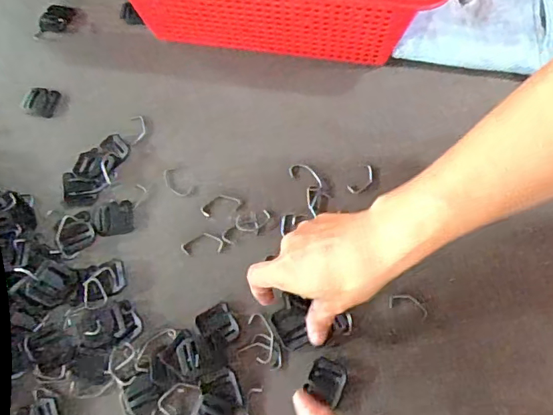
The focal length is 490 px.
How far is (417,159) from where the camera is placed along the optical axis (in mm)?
461

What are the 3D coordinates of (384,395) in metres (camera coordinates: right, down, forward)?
(0.087, 0.150, 0.394)

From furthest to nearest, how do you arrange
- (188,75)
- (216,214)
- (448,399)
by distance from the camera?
1. (188,75)
2. (216,214)
3. (448,399)

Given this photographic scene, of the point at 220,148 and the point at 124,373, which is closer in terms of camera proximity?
the point at 124,373

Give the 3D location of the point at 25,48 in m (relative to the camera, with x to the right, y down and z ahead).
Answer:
(-0.265, -0.168, 0.519)

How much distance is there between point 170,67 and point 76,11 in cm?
12.7

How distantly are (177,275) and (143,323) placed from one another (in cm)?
4.9

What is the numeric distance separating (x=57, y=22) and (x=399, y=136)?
14.86 inches

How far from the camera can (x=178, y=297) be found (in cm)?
42.4

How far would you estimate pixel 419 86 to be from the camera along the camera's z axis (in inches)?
19.76

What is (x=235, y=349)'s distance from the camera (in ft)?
1.326

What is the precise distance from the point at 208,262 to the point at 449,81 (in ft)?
0.989

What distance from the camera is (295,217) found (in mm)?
448

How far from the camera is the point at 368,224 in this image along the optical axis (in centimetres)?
32.4

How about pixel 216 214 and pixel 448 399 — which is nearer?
pixel 448 399

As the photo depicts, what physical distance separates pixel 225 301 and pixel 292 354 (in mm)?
72

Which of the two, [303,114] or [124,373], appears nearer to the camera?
[124,373]

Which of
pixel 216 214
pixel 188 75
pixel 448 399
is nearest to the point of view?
pixel 448 399

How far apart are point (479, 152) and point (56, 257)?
13.82 inches

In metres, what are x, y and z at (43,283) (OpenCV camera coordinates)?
(-0.199, 0.065, 0.418)

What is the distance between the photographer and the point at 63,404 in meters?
0.390

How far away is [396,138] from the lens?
475 mm

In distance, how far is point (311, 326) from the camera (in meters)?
0.383
